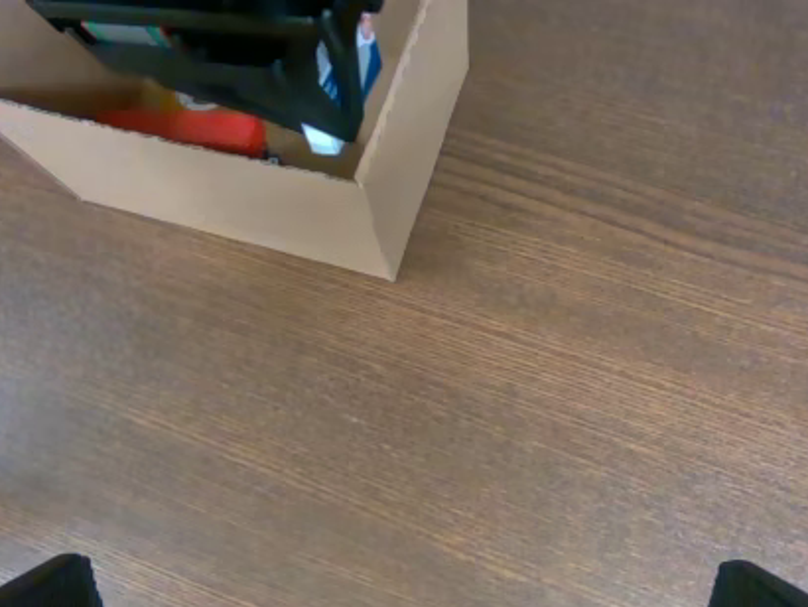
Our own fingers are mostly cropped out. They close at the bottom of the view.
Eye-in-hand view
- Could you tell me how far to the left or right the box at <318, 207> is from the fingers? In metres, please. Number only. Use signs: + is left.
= 0.038
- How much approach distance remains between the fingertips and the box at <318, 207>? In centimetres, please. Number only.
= 19.4
